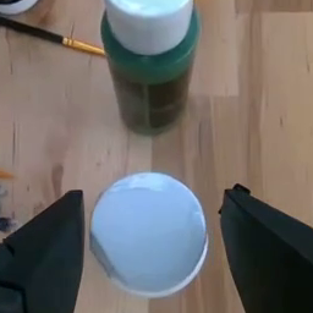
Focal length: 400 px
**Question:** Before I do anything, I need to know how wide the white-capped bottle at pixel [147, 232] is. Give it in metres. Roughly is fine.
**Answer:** It's about 0.03 m across.

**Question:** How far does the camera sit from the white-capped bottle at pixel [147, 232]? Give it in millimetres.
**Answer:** 101 mm or so.

